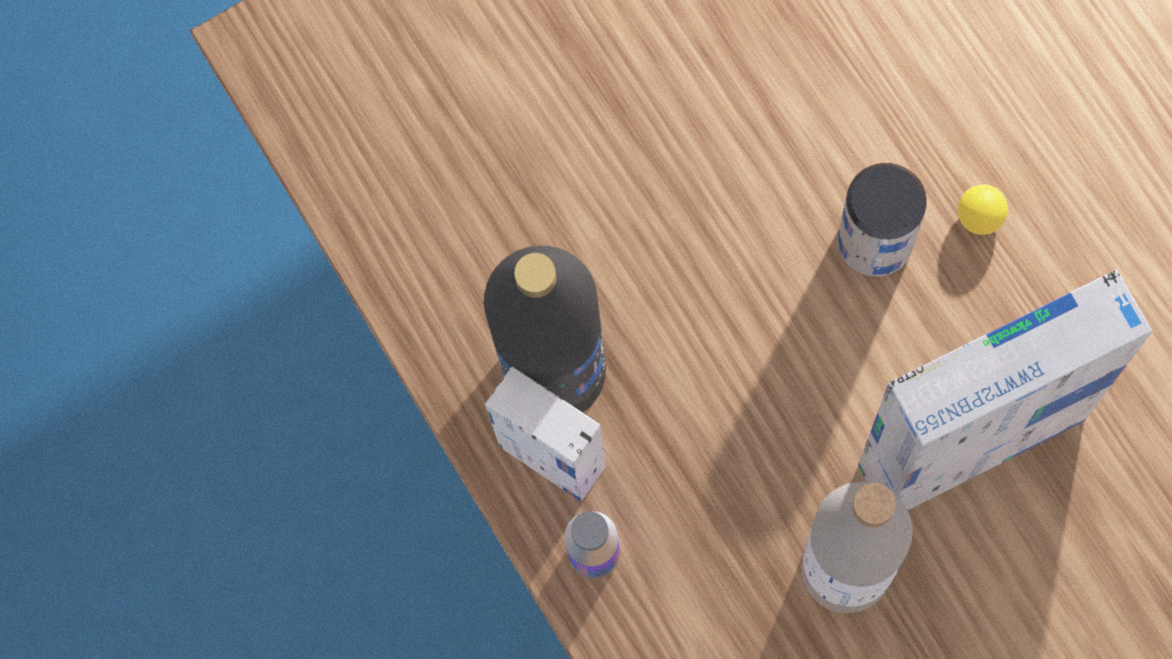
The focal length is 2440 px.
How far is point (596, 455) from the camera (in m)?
1.998
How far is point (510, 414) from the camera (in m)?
1.925
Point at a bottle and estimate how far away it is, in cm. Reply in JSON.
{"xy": [592, 545], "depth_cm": 194.3}
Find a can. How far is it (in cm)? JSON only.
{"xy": [881, 219], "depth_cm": 200.2}
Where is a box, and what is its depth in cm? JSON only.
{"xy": [547, 433], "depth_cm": 192.0}
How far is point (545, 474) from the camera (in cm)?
206.5
